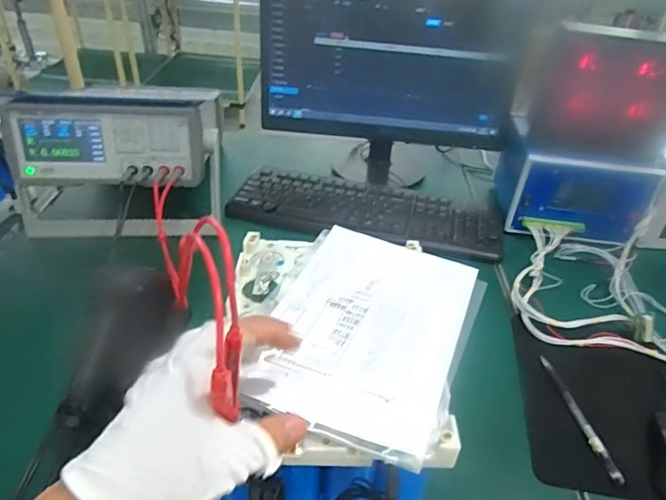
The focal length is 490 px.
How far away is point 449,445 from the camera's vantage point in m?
0.32

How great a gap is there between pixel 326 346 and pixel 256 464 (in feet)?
0.40

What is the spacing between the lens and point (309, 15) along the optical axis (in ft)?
2.58

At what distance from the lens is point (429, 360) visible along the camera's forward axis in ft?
1.21

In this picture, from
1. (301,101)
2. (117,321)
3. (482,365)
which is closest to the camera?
(117,321)

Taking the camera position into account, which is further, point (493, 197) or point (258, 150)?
point (258, 150)

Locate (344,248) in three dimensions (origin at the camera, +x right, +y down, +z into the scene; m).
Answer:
(0.011, -0.002, 0.477)

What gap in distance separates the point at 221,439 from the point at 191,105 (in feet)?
1.66

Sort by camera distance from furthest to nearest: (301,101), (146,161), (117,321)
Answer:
(301,101)
(146,161)
(117,321)

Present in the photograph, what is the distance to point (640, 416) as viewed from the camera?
20.69 inches

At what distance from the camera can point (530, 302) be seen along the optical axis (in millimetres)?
654

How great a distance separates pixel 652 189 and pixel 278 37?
0.62 meters

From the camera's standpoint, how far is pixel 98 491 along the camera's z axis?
0.814ft

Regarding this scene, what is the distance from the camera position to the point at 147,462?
0.26 m

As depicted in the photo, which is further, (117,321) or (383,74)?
(383,74)

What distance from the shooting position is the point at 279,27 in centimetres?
80.3

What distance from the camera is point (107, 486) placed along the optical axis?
250mm

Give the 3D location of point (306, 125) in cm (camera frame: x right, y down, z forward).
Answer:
(-4.7, -22.3, 88.9)

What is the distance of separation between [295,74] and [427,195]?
30.0 cm

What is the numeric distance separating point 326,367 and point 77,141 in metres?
0.49

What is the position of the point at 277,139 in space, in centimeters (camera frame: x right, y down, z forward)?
(-11.4, -22.9, 103.0)

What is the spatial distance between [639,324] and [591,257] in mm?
161

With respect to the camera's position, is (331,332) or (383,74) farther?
(383,74)
